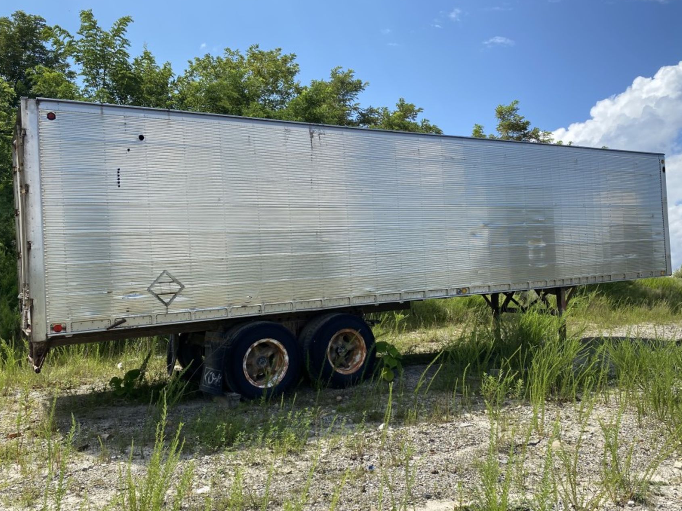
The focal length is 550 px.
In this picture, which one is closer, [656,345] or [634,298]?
[656,345]

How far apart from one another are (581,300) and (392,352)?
19.4 ft

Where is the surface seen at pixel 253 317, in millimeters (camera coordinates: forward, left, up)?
(7612, 1217, -863)

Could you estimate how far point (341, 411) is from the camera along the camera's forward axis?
674 centimetres

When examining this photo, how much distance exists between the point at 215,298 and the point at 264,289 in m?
0.70

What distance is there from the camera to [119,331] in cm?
682

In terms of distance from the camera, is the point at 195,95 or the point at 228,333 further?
the point at 195,95

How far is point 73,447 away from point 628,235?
11323 mm

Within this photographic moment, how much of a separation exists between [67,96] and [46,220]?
8.49m

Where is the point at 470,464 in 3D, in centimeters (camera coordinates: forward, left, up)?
(489, -116, -187)

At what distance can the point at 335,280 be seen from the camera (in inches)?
318

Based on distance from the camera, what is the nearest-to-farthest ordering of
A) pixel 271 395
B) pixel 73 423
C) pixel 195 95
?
pixel 73 423, pixel 271 395, pixel 195 95

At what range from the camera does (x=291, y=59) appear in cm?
2490

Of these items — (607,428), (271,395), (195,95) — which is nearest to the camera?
(607,428)

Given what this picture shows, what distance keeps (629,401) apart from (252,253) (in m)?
5.02

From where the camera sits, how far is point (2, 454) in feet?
17.4

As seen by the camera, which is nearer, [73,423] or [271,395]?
[73,423]

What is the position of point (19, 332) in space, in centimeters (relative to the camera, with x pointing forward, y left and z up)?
(1133, 670, -160)

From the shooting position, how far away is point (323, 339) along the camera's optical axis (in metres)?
7.84

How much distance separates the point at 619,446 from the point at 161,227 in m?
5.63

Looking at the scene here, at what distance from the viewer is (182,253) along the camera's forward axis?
700 cm

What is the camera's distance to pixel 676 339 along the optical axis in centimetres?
1240

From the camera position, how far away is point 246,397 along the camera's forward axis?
7243 mm
